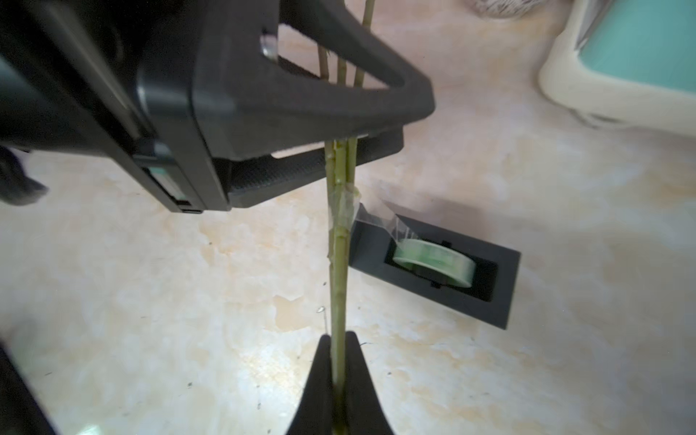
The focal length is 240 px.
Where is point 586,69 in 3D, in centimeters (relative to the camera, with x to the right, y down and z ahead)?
(18.6, -9.8, 18.2)

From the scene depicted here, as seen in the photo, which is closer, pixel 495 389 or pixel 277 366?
pixel 495 389

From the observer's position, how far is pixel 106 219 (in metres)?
0.327

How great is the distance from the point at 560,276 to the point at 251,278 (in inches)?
10.37

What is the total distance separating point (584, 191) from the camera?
0.633ft

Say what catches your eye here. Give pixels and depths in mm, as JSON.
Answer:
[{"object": "rose bouquet", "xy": [338, 271], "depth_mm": 77}, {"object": "tape dispenser", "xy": [502, 286], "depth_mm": 141}]

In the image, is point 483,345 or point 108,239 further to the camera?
point 108,239

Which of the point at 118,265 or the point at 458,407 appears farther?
the point at 118,265

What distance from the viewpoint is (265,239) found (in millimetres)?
255

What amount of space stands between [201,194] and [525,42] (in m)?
0.317

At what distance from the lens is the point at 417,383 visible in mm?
186

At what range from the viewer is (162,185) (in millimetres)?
79

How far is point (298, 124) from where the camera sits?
63 mm

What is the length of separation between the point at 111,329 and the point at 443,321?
0.352m

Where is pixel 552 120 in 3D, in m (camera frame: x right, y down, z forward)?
(0.188, -0.072, 0.214)

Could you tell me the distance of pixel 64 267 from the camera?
324 millimetres

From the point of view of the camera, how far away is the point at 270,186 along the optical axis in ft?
0.309

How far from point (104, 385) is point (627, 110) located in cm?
52.9
